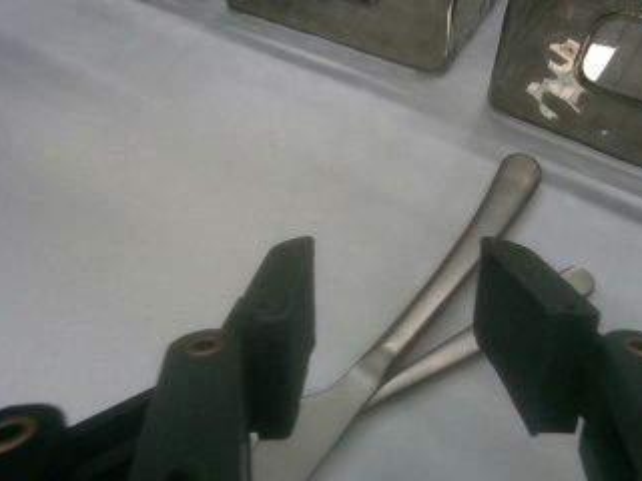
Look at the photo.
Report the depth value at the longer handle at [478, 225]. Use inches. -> 6.8 in.
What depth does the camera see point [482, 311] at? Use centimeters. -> 8.8 cm.
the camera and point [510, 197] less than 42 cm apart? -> Yep.
